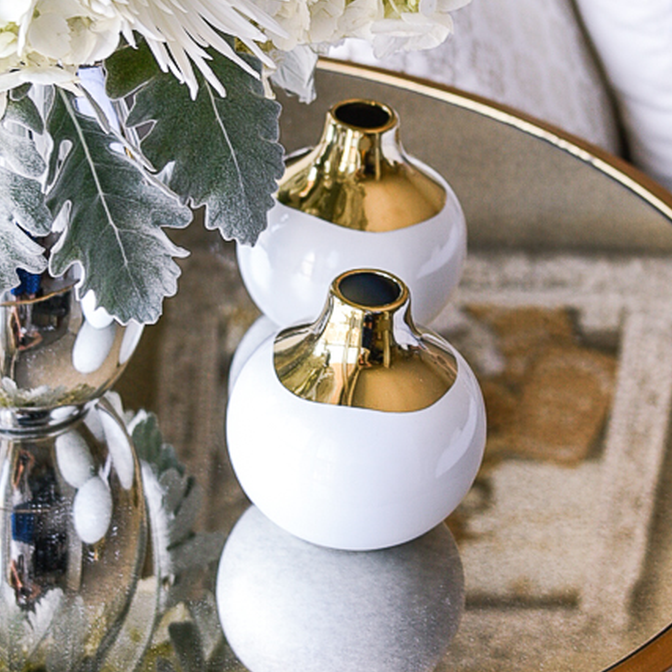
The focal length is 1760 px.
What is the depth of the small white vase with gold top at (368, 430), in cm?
70.2
